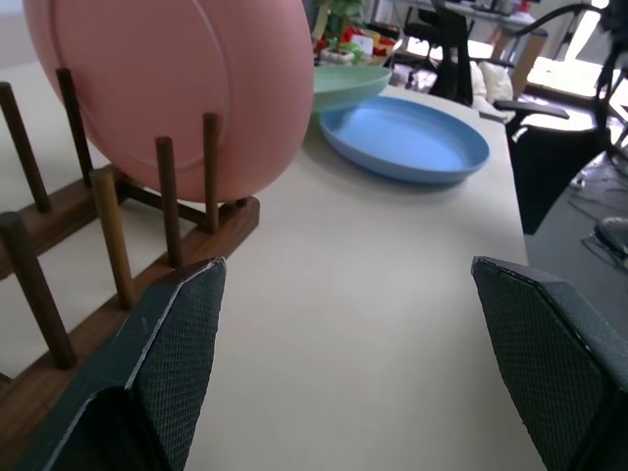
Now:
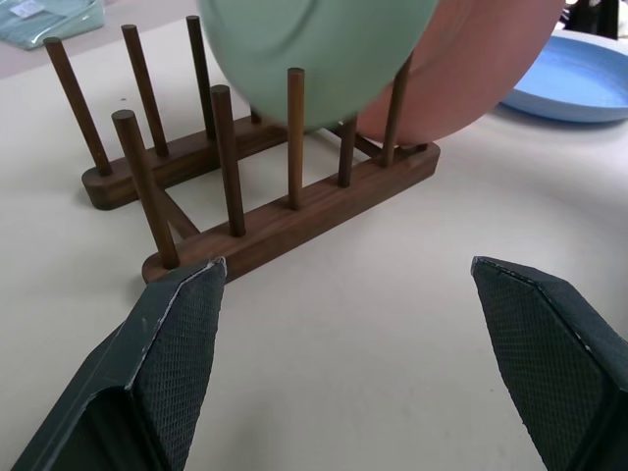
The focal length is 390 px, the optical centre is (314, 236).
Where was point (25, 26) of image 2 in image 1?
out of view
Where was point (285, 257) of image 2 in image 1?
hidden
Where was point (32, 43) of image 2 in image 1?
out of view
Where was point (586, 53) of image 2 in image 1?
[431, 116]
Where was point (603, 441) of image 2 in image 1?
on the gripper
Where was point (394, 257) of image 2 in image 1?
[226, 336]
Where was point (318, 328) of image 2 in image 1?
hidden
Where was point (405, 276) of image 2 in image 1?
[234, 357]
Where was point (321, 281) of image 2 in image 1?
hidden
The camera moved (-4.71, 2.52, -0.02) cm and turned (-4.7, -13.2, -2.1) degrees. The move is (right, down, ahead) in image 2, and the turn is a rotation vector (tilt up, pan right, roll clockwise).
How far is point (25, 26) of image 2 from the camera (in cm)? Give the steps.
Same point in image 1: out of view, so can't triangulate
Estimated depth ≈ 46.4 cm
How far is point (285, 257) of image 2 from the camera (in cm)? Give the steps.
Same point in image 1: hidden, so can't triangulate
Estimated depth ≈ 22.6 cm
